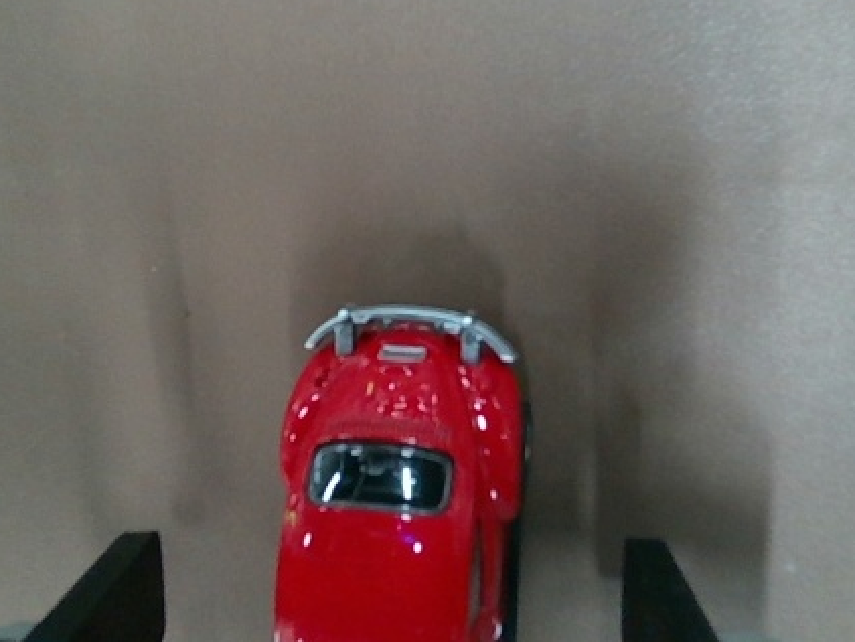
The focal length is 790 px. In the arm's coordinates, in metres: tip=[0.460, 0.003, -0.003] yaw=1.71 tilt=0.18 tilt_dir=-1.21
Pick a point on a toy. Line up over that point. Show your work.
Toy: pixel (404, 432)
Going straight down, the gripper lands at: (401, 557)
Offset right in the picture ≈ 0.007 m
Offset up in the picture ≈ 0.038 m
Picture right, in the arm's axes = (cos(yaw), sin(yaw)) = (cos(1.71), sin(1.71)) = (-0.139, 0.990)
Picture up, in the arm's axes = (-sin(yaw), cos(yaw)) = (-0.990, -0.139)
Move = offset right × picture right + offset up × picture up = 0.007 × (-0.139, 0.990) + 0.038 × (-0.990, -0.139) = (-0.039, 0.002) m
Goal = tip + move = (0.460, 0.003) + (-0.039, 0.002) = (0.421, 0.005) m
Length of the move = √((-0.039)² + 0.002²) = 0.039 m
Lined up already (within 0.02 m)? 0.039 ≥ 0.02, so no
